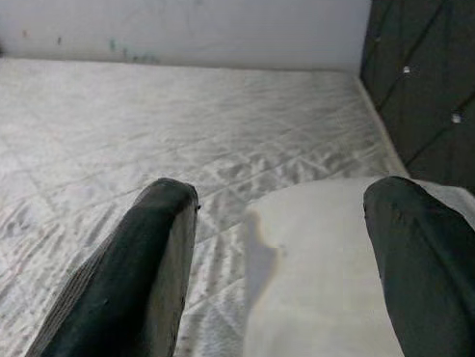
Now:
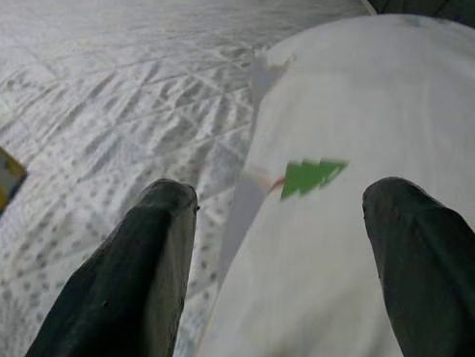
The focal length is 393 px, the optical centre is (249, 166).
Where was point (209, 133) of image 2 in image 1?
[203, 293]
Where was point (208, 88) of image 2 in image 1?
[204, 226]
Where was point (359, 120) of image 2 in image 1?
out of view
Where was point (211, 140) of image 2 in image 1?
[205, 303]
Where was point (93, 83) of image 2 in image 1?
[92, 222]
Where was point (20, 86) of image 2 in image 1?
[20, 229]
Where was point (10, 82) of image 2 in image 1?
[10, 224]
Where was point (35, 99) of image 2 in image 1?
[33, 250]
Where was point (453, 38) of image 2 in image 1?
hidden
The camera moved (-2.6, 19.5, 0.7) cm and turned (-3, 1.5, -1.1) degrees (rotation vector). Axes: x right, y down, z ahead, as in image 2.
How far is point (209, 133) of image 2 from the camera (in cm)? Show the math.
Match in image 1: (203, 293)
Lens distortion: small
Without the rotation = (203, 293) rotated by (3, -1.5, 1.1) degrees = (191, 270)
Shift in y = 270 - 133 = 137 px
Pixels from centre = 270 - 166 = 104 px
Depth = (focal length * move down - pixels from centre * move ahead) / shift = (393 * 19.5 - 104 * 0.7) / 137 = (7663.5 - 72.8) / 137 = 7590.7 / 137 = 55.4 cm
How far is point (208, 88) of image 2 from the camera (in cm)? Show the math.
Match in image 1: (204, 226)
Lens distortion: small
Without the rotation = (204, 226) rotated by (3, -1.5, 1.1) degrees = (193, 204)
Shift in y = 204 - 88 = 116 px
Pixels from centre = 204 - 166 = 38 px
Depth = (focal length * move down - pixels from centre * move ahead) / shift = (393 * 19.5 - 38 * 0.7) / 116 = (7663.5 - 26.6) / 116 = 7636.9 / 116 = 65.8 cm
